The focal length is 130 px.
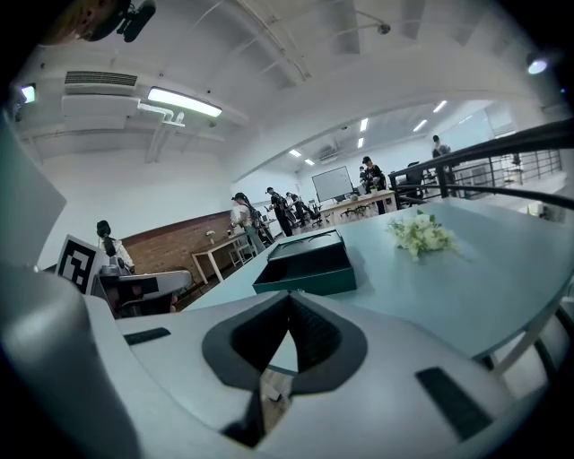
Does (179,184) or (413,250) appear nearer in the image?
(413,250)

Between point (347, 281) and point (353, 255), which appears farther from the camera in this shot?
point (353, 255)

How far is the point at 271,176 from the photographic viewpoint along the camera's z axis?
531.8 cm

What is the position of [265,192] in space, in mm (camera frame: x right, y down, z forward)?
(-799, -1272, 4834)

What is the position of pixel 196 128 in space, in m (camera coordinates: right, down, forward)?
(-1.889, -2.048, 2.137)

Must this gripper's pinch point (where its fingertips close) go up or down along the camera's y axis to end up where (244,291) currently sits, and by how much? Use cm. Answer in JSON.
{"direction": "down", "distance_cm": 15.3}

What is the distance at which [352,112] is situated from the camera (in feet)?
5.983

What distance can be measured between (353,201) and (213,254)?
3031 mm

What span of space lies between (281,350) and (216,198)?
140.15 inches

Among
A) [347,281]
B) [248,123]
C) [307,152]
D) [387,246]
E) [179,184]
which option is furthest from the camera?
[307,152]

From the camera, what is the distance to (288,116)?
2.346m

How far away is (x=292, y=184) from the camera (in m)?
6.562

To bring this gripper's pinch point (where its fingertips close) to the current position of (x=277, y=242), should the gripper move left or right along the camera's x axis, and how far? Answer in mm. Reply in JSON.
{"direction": "left", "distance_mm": 65}

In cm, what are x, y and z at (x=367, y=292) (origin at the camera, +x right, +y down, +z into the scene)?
(15.7, 13.0, 23.1)

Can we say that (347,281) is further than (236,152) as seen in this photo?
No

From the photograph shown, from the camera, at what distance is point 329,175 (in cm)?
404.6

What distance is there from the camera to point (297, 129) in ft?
7.712

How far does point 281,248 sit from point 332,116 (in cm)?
271.7

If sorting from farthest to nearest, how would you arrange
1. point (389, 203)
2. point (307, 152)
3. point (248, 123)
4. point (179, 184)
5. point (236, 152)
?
point (307, 152)
point (389, 203)
point (236, 152)
point (248, 123)
point (179, 184)

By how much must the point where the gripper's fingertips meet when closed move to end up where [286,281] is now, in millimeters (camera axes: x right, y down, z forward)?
(4, 68, 180)

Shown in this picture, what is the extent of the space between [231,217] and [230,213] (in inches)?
3.99

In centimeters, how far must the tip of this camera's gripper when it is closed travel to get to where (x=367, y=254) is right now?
36.6

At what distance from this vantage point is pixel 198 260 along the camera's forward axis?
8.305 feet

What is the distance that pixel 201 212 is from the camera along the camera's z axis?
2740 mm

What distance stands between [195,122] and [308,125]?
2249mm

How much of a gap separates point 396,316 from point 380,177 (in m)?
3.342

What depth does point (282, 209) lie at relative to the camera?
3.690m
